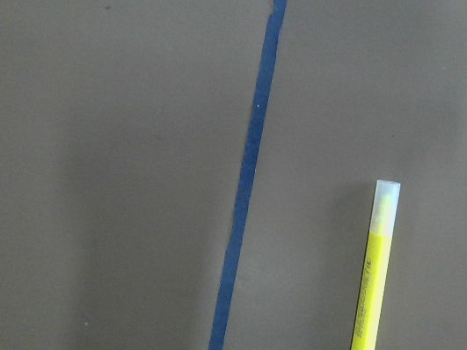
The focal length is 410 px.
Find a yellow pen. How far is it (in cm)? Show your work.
Pixel: (385, 200)
Edge pixels: (362, 274), (385, 277)
Apparent size = √((385 − 362)² + (277 − 274)²) = 23 px
Actual size ≈ 1.5 cm
Depth = focal length × actual size / apparent size = 410 × 1.5 / 23 = 26.7 cm
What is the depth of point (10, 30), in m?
0.269
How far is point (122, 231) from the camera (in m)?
0.282
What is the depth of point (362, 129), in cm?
27.5
